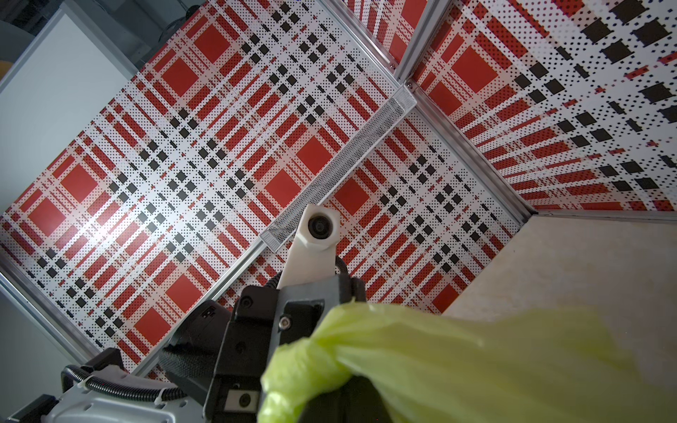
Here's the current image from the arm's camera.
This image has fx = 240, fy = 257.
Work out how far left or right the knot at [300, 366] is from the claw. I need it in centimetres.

Left 1.2 cm.

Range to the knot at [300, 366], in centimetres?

6.7 cm.

